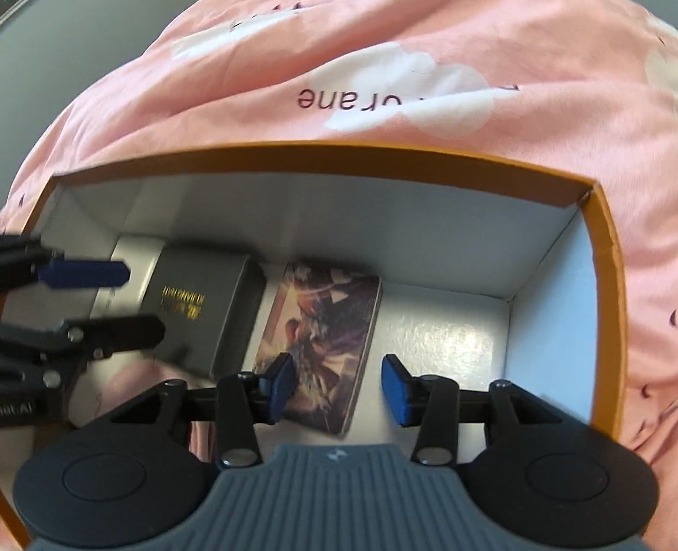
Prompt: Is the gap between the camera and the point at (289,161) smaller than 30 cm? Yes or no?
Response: yes

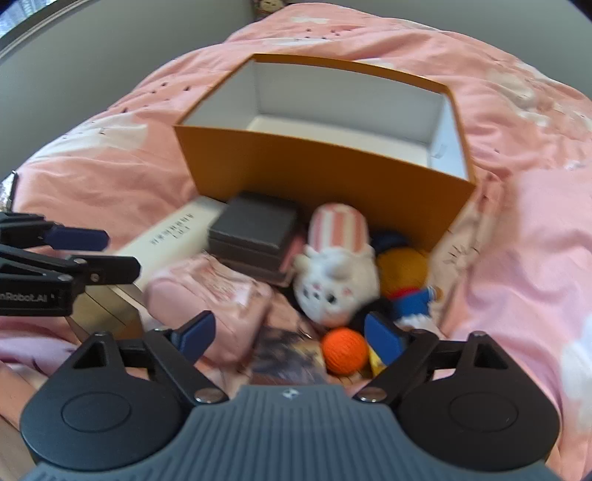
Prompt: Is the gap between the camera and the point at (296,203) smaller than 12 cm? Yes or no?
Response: no

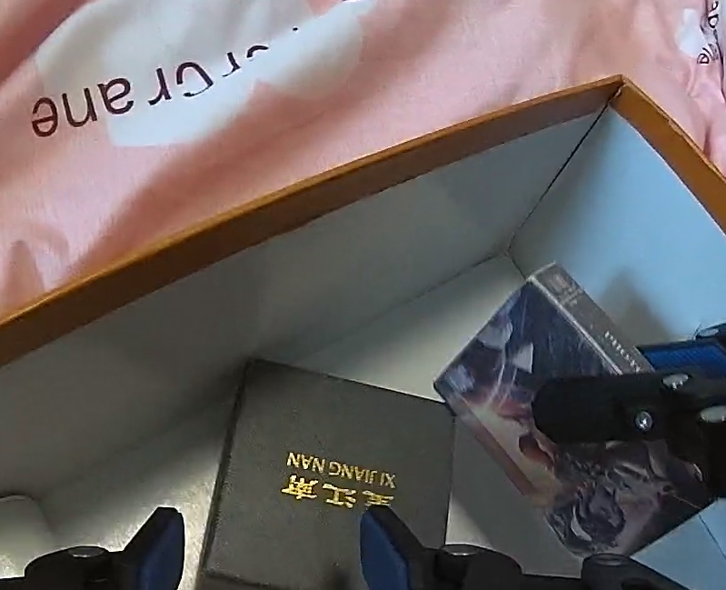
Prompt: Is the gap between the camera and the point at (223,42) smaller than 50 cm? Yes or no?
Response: yes

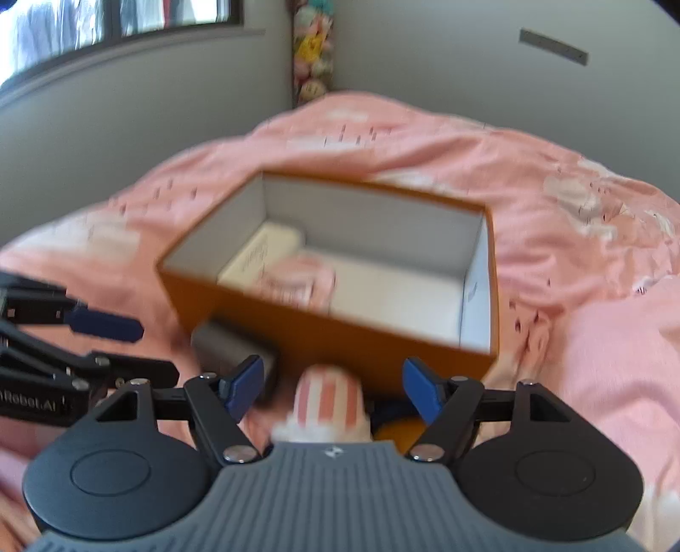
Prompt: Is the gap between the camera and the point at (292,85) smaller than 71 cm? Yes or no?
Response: no

